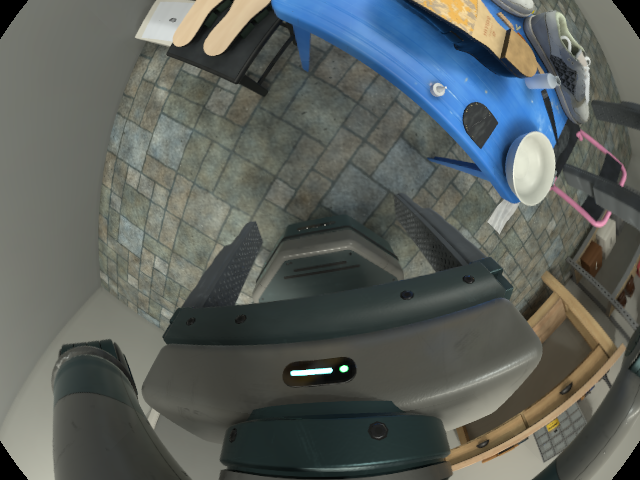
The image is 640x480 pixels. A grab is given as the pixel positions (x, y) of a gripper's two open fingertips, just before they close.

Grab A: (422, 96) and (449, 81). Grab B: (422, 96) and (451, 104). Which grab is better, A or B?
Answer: A

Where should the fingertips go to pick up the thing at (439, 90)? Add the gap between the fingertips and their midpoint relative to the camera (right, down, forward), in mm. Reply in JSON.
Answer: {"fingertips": [[432, 77], [441, 102]], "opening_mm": 44, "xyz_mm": [191, -245, 280]}

